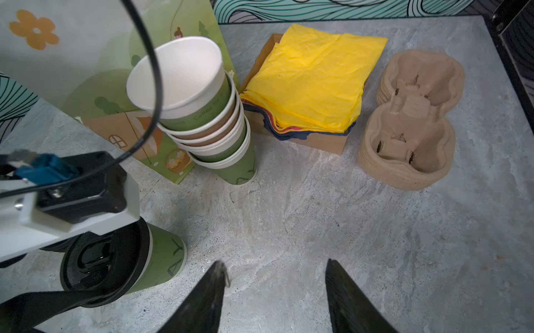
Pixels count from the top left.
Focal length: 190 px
(1) A robot computes the horizontal offset from the tan two-cup carrier to the black lid in image pixels, with x increasing rightward. Is that offset negative or positive?
Solution: negative
(2) If a loop walks image rows from top to bottom, which of the tan two-cup carrier or the black lid does it hit last?
Solution: the black lid
(3) With x increasing toward the image's left edge, which of the tan two-cup carrier or the black lid has the larger x?
Solution: the black lid
(4) Sorting by position in the frame with the lowest in the image listed first, which of the black lid or the tan two-cup carrier comes first?
Solution: the black lid
